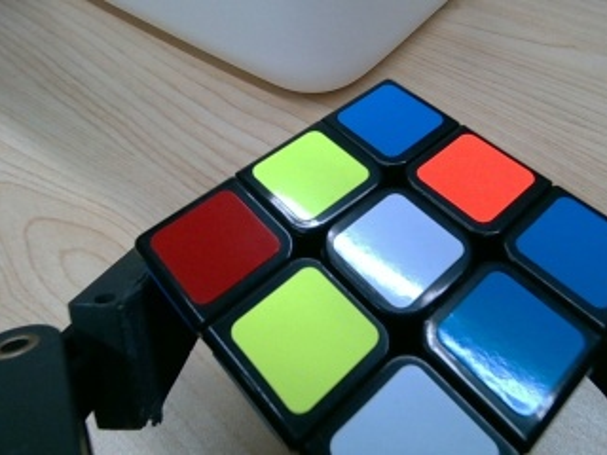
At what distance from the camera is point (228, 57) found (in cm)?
17.7

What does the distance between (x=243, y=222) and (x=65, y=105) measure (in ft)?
0.552

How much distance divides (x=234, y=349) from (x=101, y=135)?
0.157m

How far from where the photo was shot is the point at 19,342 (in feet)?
0.217

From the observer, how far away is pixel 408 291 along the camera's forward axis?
6.3 centimetres

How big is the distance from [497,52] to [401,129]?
16.1 cm

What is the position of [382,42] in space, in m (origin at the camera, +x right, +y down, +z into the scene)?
(0.033, -0.076, 0.167)

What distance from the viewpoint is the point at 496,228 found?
0.219ft

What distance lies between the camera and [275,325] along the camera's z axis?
0.204 ft

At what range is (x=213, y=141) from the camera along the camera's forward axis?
0.179 meters

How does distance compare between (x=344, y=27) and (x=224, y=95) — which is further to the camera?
(x=224, y=95)

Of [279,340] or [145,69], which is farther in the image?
[145,69]

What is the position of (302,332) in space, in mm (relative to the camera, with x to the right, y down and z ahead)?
(0, 16, 61)

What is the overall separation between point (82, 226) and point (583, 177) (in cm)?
19.4

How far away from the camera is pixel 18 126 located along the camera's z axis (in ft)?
0.628

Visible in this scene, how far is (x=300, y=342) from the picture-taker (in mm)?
61

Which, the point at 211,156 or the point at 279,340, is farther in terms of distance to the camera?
the point at 211,156
